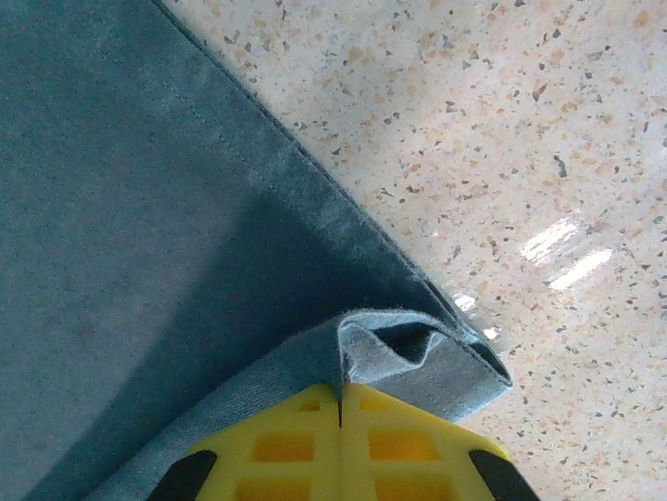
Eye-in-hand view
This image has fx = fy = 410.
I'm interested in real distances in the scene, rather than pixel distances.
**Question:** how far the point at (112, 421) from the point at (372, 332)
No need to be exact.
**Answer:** 5 in

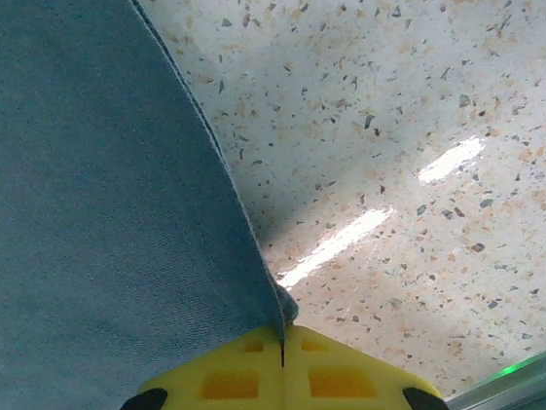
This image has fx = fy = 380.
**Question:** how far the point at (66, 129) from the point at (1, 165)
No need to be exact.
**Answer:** 1 in

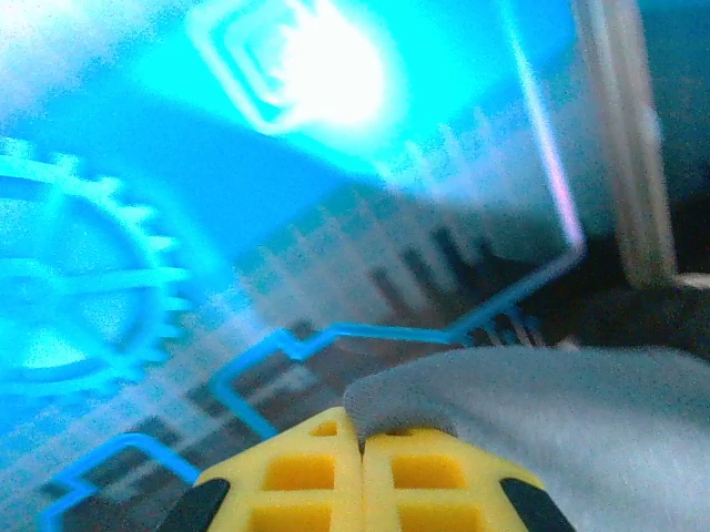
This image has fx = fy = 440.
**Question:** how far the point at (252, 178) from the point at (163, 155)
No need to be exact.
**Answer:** 3 in

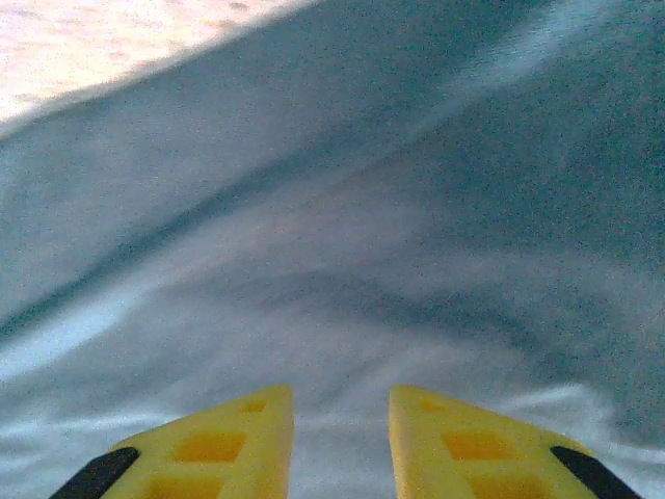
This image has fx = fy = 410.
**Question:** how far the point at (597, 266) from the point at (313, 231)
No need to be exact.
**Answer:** 3 in

